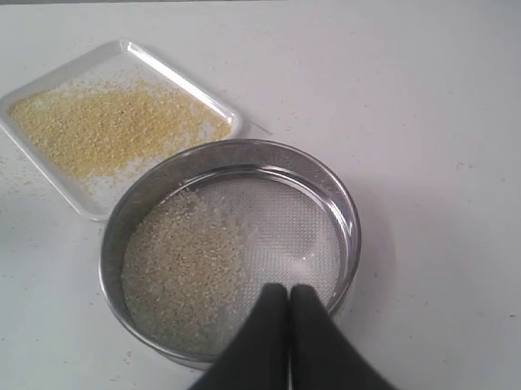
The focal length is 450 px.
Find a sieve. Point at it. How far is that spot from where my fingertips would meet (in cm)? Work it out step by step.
Where the fingertips would meet: at (281, 322), depth ~ 12.0 cm
Sieve: at (295, 209), depth ~ 43.2 cm
Forward = object depth - fingertip depth = 43.2 - 12.0 = 31.2 cm
Right of the fingertips ~ 1.2 cm
Down from the fingertips ~ -2.5 cm
Straight-line distance = sqrt(forward**2 + right**2 + down**2) = sqrt(31.2**2 + 1.2**2 + (-2.5)**2) = 31.3 cm
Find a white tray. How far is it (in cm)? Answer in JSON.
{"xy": [116, 57], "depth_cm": 57.1}
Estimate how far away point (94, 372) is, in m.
0.344
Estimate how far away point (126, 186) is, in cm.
44.7
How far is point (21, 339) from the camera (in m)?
0.360
